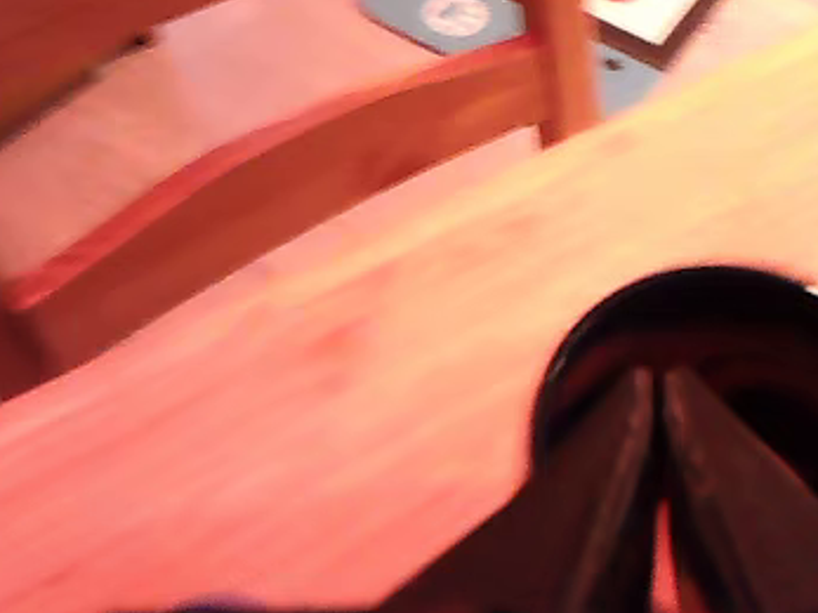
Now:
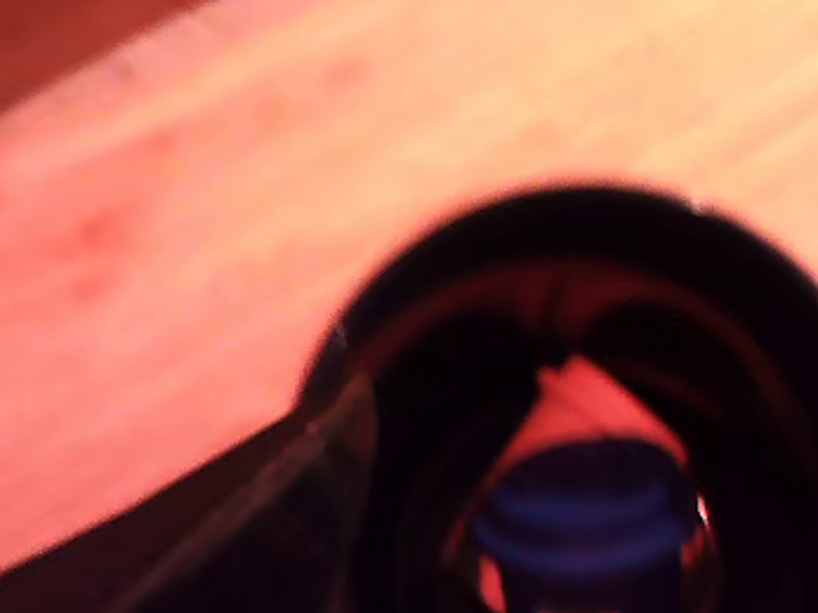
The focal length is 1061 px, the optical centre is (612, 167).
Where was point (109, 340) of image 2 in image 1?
[345, 422]
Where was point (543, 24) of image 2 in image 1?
[671, 188]
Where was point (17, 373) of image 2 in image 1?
[278, 445]
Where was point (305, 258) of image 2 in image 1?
[491, 363]
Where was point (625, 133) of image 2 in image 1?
hidden
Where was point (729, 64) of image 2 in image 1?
out of view
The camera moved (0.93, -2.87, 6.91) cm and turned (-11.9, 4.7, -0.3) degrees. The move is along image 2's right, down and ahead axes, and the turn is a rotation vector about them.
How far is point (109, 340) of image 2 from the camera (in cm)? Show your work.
Same point in image 1: (345, 422)
Lens distortion: small
Corrected for the turn = (345, 422) rotated by (11.9, -4.7, 0.3) degrees = (258, 199)
Shift in x = 258 - 109 = 149 px
Pixels from centre = 258 - 612 = -354 px
Depth = (focal length * move right - pixels from centre * move ahead) / shift = (1061 * 0.93 - (-354) * 6.91) / 149 = (986.73 - (-2446.14)) / 149 = 3432.87 / 149 = 23.0 cm
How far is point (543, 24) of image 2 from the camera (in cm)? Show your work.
Same point in image 1: (671, 188)
Lens distortion: small
Corrected for the turn = (671, 188) rotated by (11.9, -4.7, 0.3) degrees = (584, -35)
Shift in y = -35 - 24 = -59 px
Pixels from centre = -35 - 167 = -202 px
Depth = (focal length * move down - pixels from centre * move ahead) / shift = (1061 * (-2.87) - (-202) * 6.91) / (-59) = (-3045.07 - (-1395.82)) / (-59) = -1649.25 / (-59) = 28.0 cm
